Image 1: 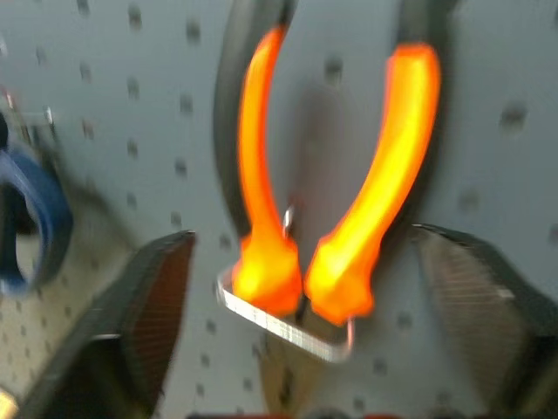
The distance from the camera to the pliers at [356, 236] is 0.10 meters.
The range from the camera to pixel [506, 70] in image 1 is 0.09 meters.
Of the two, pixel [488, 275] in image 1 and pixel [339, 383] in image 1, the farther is pixel [339, 383] in image 1.
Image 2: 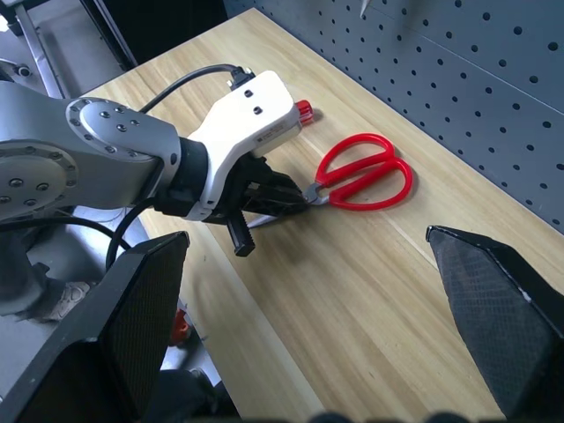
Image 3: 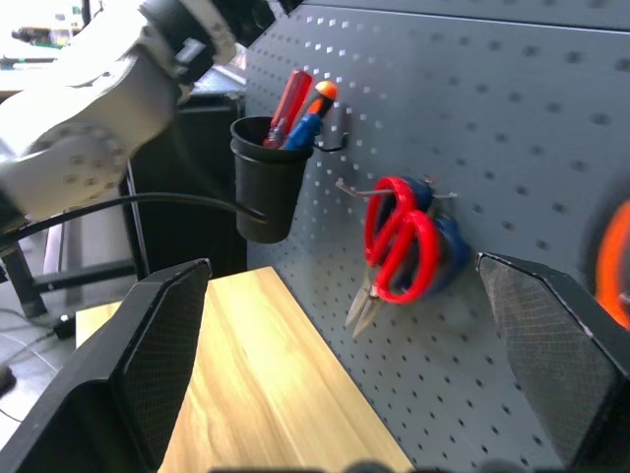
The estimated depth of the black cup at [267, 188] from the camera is 0.38 meters.
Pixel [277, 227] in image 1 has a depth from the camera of 0.10 meters.
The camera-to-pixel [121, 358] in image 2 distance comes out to 0.06 meters.
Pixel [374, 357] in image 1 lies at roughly 0.13 meters from the camera.
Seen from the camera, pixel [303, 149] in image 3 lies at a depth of 0.36 meters.
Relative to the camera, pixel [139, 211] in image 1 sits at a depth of 0.15 meters.
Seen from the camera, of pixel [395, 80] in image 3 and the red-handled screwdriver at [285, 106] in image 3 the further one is the red-handled screwdriver at [285, 106] in image 3.
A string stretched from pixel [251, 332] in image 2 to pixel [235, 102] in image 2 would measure 0.18 meters.
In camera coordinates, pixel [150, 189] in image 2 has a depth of 0.22 meters.
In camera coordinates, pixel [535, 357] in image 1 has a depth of 0.06 meters.
